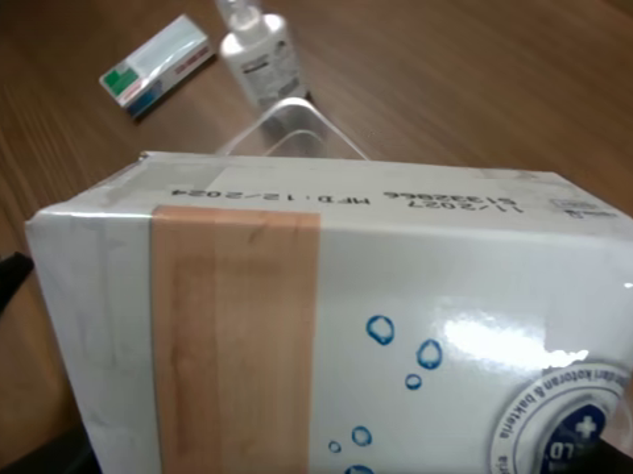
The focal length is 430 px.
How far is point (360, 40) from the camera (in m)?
0.467
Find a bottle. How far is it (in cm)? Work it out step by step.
Pixel: (257, 50)
Edge pixels: (224, 60), (289, 39)
Span in the image = sqrt((289 - 224)^2 + (60 - 39)^2) = 68 px
Actual span: about 6.1 cm
Distance from the camera = focal length * actual span / span in the image = 430 * 6.1 / 68 = 38.6 cm
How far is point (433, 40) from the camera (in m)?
0.454
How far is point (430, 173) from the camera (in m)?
0.081
